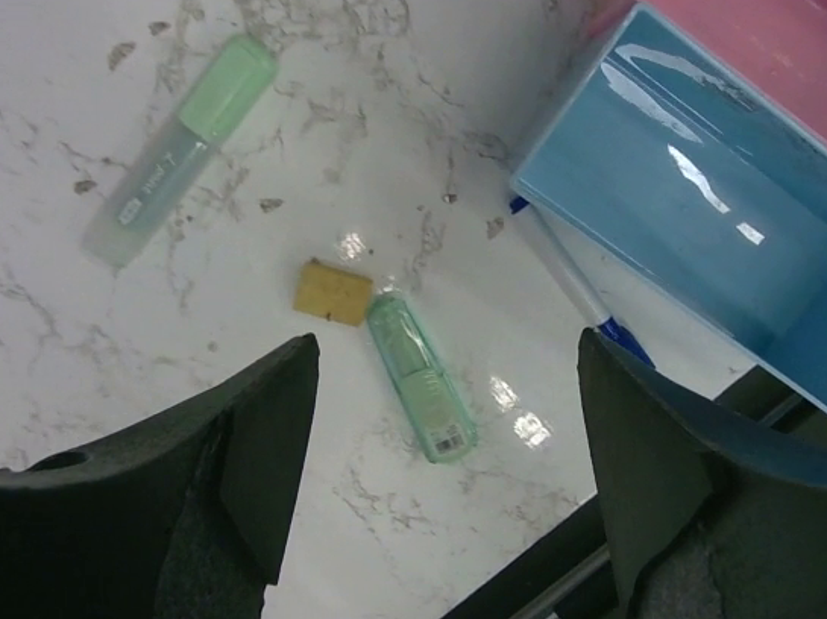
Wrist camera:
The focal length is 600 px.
Operator: would 9 cm of forward travel leave the gripper short of the blue tray at pixel <663, 158>
Return JSON.
Robot: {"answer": true}
Operator: Does the ray from the fingers go within 5 cm of the pale green marker at pixel <219, 102>? Return JSON.
Robot: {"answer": false}
Operator: How far away from the viewer does the pale green marker at pixel <219, 102> sit? In centimeters, please. Return JSON.
Robot: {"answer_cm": 25.0}
Operator: Lateral offset, tool tip to the blue tray at pixel <663, 158>? In centimeters, please. Return JSON. Use signs: + is right.
Robot: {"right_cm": 10.0}
